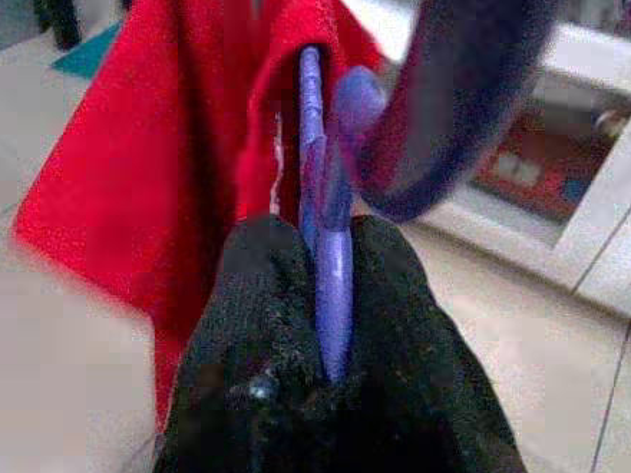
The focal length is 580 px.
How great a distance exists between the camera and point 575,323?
1.072m

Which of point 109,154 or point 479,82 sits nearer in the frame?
point 479,82

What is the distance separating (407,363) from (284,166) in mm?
67

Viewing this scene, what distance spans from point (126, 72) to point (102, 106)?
0.46 inches

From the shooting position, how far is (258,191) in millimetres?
123

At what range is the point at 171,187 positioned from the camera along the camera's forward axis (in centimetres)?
16.8

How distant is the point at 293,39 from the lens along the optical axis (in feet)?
0.386

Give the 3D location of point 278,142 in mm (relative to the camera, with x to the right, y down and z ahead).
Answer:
(-8, -20, 122)

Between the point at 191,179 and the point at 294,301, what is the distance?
0.366ft

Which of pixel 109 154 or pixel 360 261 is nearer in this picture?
pixel 360 261

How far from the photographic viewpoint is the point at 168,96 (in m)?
0.159

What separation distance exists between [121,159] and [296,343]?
116mm

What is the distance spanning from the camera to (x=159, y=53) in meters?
0.154

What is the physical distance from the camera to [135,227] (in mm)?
169

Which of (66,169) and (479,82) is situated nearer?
(479,82)

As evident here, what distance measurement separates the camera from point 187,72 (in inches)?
6.38

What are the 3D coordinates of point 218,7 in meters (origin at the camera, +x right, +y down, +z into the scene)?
(-0.028, -0.067, 0.163)

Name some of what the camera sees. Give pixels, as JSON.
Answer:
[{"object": "purple hanger", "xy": [330, 218]}]
